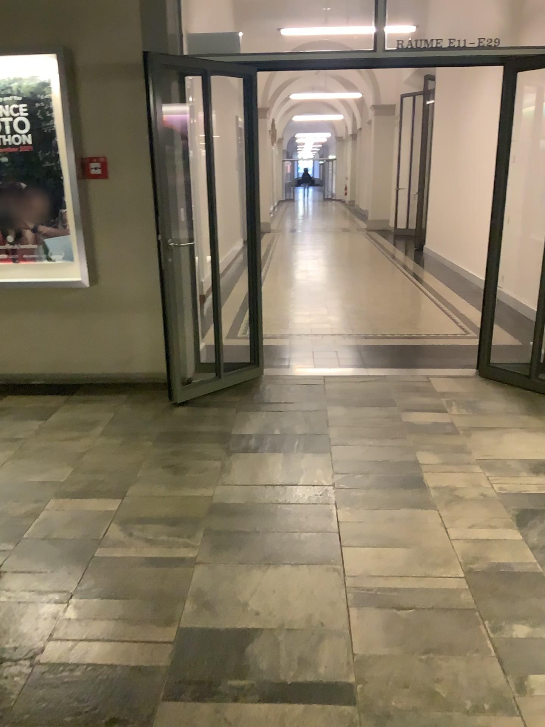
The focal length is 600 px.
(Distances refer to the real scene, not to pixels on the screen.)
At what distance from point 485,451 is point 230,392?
1.73 meters

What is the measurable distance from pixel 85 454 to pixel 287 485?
3.80ft

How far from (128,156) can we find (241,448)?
2.10 m

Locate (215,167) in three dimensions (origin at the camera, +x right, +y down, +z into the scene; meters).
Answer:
(-0.41, -1.37, 4.41)

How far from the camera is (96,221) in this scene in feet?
13.6

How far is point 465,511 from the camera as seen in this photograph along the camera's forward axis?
2.70 metres

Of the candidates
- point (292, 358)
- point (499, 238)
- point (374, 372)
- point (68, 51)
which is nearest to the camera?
point (68, 51)

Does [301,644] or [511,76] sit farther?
[511,76]

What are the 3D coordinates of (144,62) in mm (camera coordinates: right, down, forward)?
(-807, -1867, 3852)

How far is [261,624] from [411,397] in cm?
230

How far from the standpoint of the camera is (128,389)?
4.34 meters

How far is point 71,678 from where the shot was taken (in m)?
1.85

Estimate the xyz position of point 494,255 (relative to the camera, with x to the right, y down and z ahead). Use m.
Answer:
(1.54, -0.69, 4.19)

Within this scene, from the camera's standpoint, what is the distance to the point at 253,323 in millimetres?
4438

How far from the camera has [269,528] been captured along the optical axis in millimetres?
2609

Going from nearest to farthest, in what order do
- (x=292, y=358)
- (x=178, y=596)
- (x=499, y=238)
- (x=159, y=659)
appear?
(x=159, y=659) < (x=178, y=596) < (x=499, y=238) < (x=292, y=358)

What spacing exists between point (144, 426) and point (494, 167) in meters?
2.83

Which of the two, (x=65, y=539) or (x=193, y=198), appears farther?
(x=193, y=198)

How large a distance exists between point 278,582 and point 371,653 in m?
0.46

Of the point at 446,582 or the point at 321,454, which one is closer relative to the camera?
the point at 446,582

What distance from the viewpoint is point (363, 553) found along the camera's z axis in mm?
2424

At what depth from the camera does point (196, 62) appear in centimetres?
399

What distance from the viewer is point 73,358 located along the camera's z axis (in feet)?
14.5
